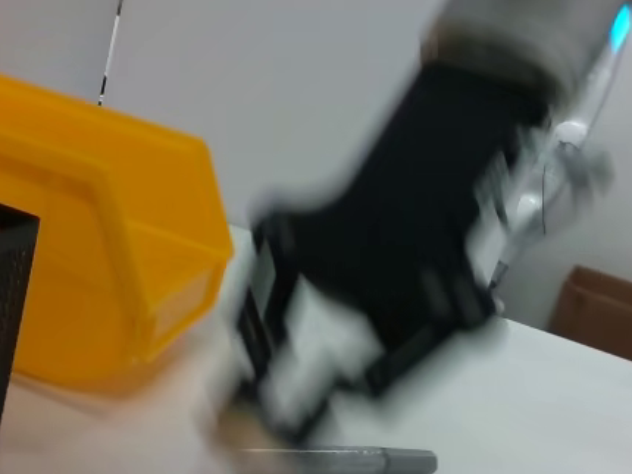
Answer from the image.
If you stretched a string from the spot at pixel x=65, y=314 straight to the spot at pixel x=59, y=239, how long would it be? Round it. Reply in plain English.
It's about 4 centimeters.
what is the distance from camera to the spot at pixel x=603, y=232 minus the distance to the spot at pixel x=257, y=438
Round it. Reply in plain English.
Depth difference is 222 centimeters.
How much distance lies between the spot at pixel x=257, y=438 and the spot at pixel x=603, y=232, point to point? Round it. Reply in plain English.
Around 238 centimeters, point to point.
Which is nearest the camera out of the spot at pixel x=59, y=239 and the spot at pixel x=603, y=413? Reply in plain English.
The nearer one is the spot at pixel x=59, y=239.
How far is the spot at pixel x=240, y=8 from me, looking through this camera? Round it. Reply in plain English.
It's 80 centimeters away.
